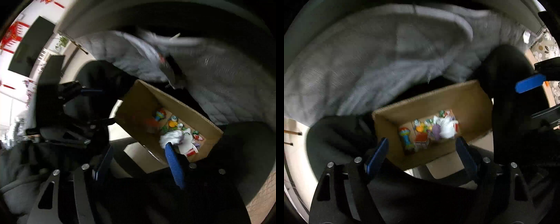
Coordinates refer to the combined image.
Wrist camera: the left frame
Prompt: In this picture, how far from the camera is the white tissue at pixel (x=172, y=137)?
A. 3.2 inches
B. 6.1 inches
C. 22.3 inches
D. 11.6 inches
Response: C

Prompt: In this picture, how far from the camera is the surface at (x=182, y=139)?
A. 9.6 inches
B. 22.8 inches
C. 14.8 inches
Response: B

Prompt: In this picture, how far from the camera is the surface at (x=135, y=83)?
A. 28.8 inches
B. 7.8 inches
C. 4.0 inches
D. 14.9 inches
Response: D

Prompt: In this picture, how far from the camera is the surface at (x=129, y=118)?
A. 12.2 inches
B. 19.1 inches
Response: B

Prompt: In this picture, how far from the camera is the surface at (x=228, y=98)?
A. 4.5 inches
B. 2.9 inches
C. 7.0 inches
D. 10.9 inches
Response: A

